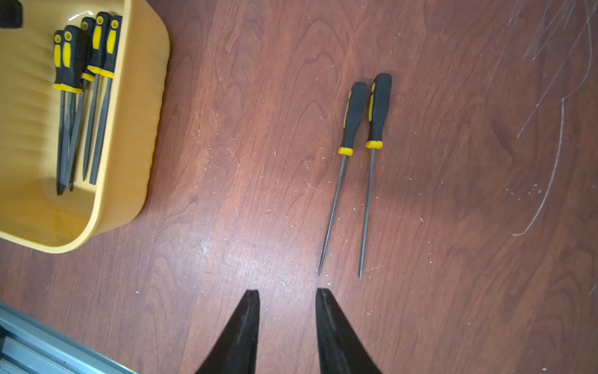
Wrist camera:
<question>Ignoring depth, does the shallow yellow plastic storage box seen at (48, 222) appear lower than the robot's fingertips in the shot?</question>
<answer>No.</answer>
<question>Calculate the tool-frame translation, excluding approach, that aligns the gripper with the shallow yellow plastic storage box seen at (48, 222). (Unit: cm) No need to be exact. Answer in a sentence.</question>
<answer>You'd move 25 centimeters to the left and 4 centimeters down.</answer>
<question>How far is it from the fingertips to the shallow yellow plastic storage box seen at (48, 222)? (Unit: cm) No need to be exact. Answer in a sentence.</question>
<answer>That's about 28 centimeters.</answer>
